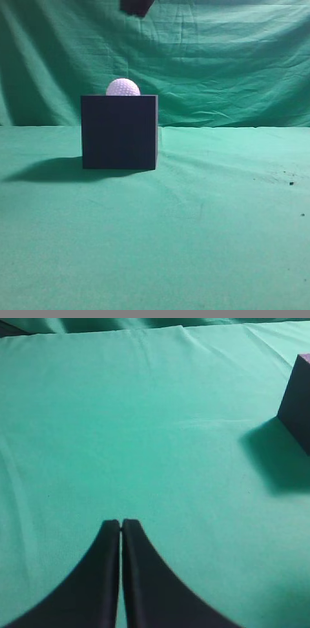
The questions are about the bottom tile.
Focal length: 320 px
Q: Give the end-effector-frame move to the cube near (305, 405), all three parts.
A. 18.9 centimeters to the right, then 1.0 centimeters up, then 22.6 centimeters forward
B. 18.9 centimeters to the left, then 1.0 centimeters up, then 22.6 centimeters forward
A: A. 18.9 centimeters to the right, then 1.0 centimeters up, then 22.6 centimeters forward
